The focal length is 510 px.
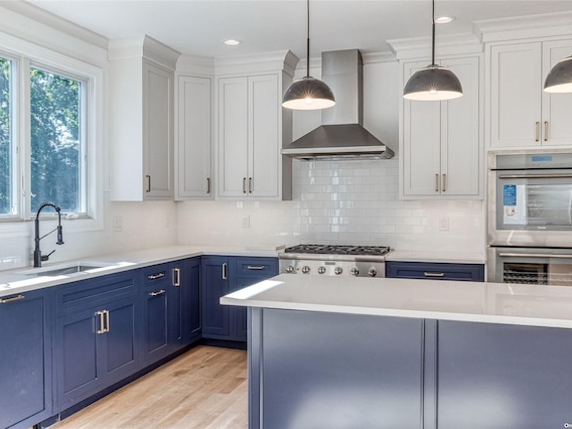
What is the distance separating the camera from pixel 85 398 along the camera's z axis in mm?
3192

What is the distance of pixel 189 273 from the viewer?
4.39 m

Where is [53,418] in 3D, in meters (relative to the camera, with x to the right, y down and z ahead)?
(-1.37, 1.20, 3.01)

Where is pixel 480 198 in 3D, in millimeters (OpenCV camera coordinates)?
(1551, -124, 4115)

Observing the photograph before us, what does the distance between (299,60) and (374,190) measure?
140 centimetres

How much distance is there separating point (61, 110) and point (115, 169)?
0.64 m

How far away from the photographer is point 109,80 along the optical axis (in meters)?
4.24

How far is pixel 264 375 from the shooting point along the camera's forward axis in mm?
2409

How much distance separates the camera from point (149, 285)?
3.82 meters

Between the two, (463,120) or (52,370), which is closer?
(52,370)

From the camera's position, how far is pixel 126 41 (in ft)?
13.6

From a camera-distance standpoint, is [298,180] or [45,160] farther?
[298,180]

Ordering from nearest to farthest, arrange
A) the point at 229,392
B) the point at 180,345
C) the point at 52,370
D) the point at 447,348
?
the point at 447,348, the point at 52,370, the point at 229,392, the point at 180,345

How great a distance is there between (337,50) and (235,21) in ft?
3.60

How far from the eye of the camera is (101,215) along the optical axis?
13.7 ft

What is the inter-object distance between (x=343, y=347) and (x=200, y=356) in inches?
94.2

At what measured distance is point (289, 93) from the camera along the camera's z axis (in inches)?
101

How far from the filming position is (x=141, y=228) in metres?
4.69

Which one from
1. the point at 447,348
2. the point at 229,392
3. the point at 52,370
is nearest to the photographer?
the point at 447,348

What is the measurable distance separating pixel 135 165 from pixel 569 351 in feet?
11.0

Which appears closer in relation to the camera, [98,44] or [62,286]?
[62,286]

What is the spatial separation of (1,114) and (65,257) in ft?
3.59

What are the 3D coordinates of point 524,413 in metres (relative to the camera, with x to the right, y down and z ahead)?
(0.95, 0.80, 2.07)
